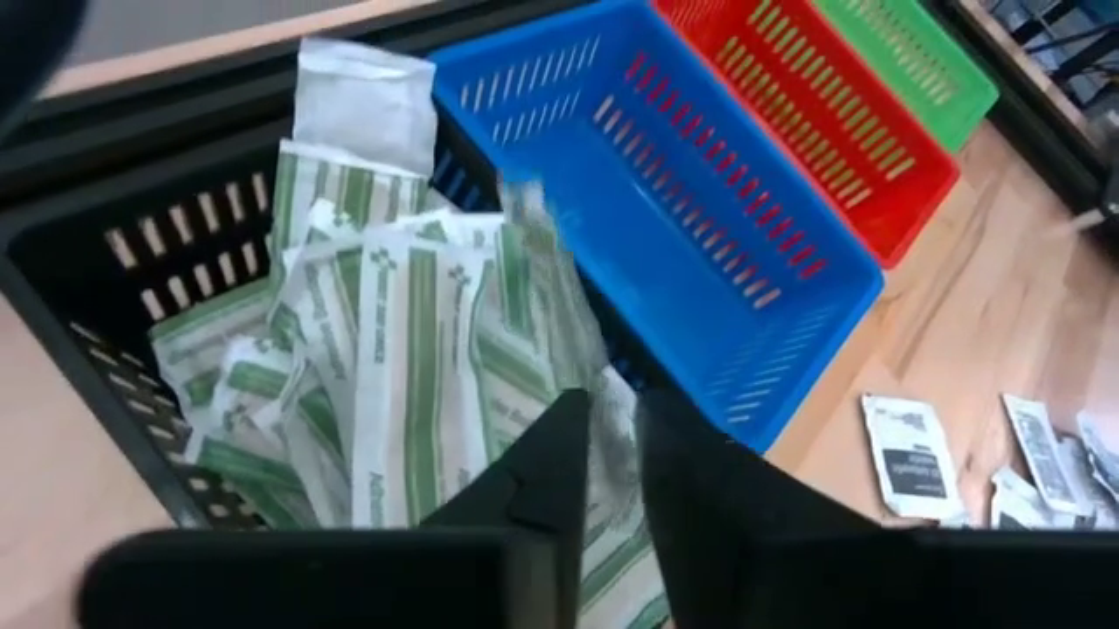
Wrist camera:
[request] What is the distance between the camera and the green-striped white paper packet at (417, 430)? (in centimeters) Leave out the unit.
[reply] 12.3
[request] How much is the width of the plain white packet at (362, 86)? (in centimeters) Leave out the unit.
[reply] 3.7
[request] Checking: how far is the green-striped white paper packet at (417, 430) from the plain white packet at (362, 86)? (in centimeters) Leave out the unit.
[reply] 9.1
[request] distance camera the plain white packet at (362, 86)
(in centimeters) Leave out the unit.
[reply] 14.8
